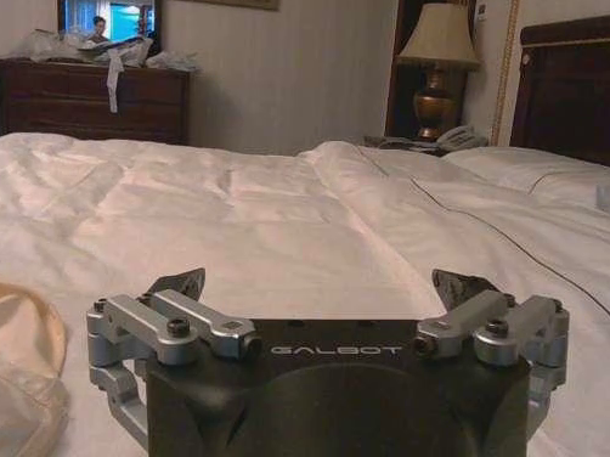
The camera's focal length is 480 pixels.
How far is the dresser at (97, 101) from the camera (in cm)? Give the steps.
Actual span ~ 114.9 cm
Opposite edges: (3, 95), (187, 107)
Span in pixels = sqrt((187 - 3)**2 + (107 - 95)**2) = 184 px
Distance = focal length * actual span / span in pixels = 480 * 114.9 / 184 = 299.7 cm
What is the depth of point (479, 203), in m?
0.98
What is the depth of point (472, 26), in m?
2.69
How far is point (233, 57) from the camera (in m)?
3.68
